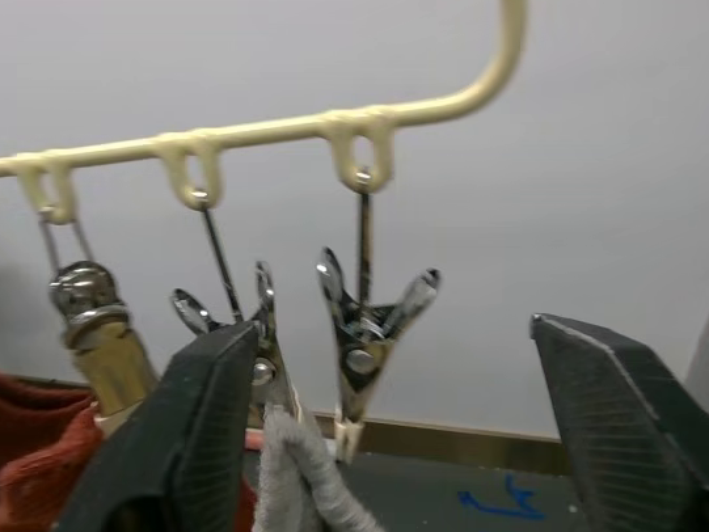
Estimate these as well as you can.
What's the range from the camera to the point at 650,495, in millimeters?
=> about 66 mm
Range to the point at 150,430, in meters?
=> about 0.067 m
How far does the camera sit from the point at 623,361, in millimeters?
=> about 76 mm
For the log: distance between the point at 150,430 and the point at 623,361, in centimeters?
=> about 6.9 cm
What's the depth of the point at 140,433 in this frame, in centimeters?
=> about 6.7 cm
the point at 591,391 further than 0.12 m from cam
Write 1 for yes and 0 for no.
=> 0
